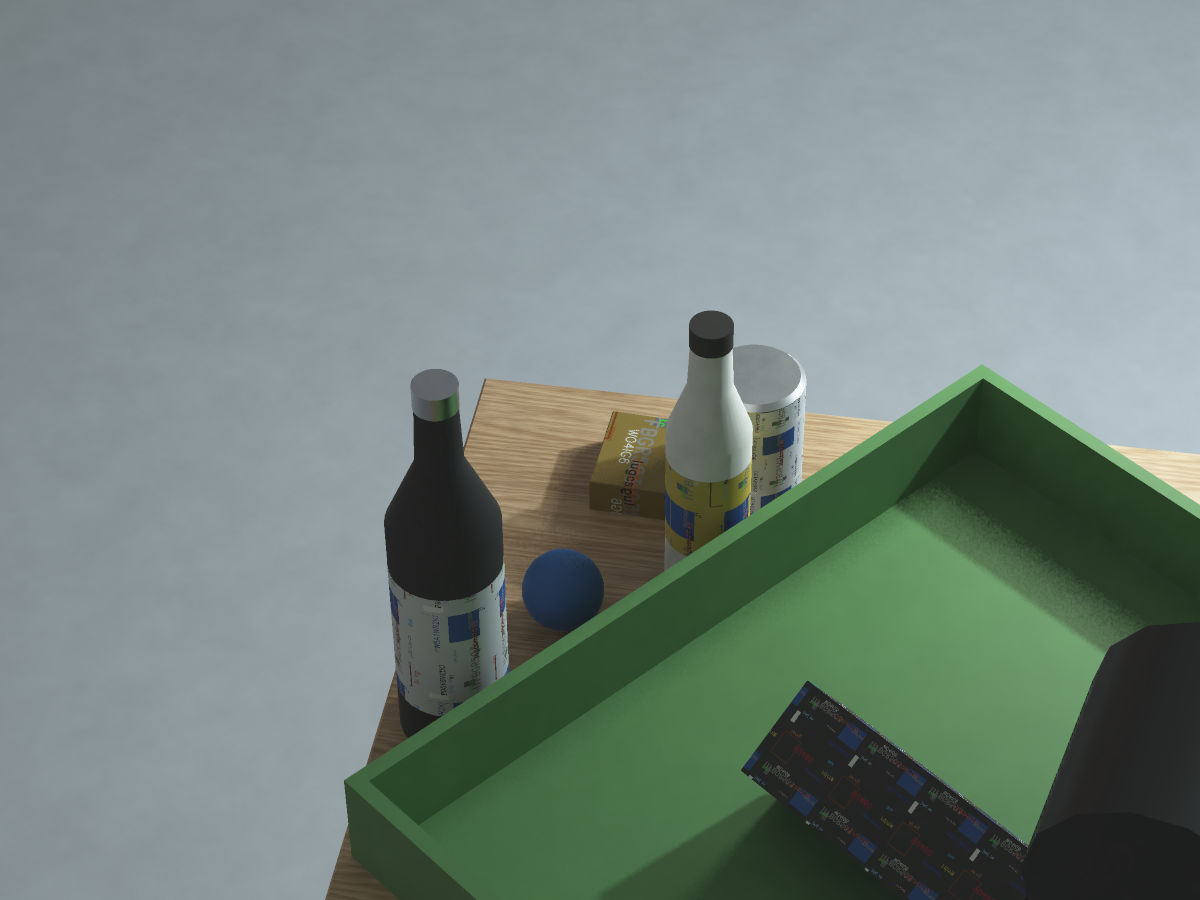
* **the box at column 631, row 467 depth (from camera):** 2.1 m.
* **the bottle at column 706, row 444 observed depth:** 2.0 m.
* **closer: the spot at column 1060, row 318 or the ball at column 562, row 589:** The ball at column 562, row 589.
